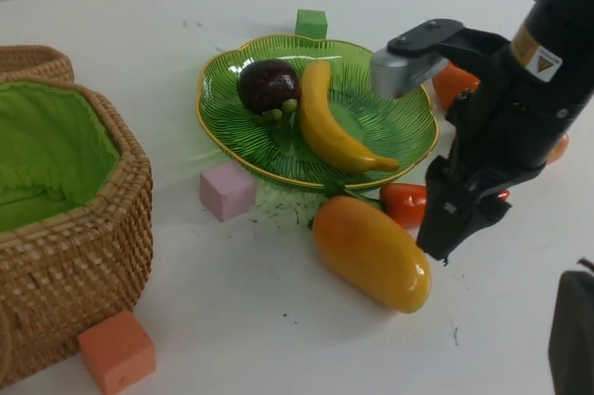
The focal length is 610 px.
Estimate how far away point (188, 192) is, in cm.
54.1
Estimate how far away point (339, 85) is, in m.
0.677
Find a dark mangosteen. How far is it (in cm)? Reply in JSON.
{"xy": [267, 85], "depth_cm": 58.7}
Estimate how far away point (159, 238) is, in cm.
50.3
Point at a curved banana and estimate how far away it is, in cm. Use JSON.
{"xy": [324, 119], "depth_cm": 57.7}
